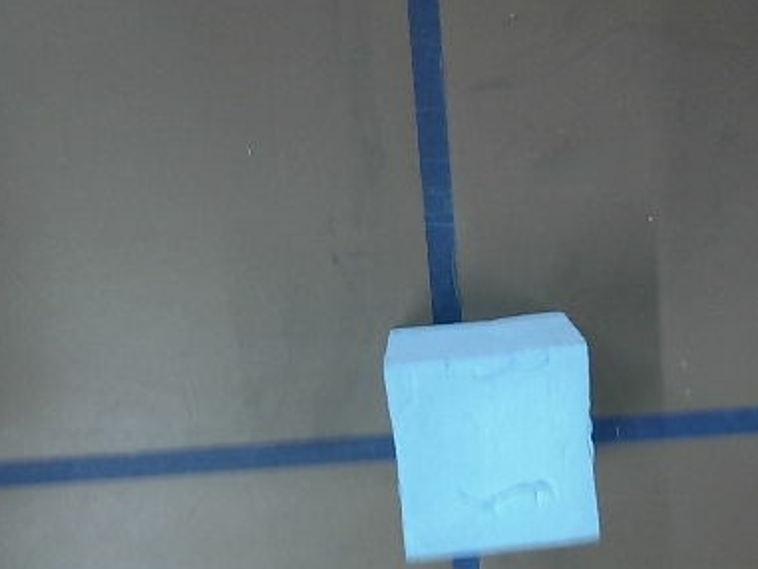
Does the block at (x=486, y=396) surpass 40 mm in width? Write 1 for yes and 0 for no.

1

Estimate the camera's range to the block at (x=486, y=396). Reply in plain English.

The camera is separated from the block at (x=486, y=396) by 267 mm.

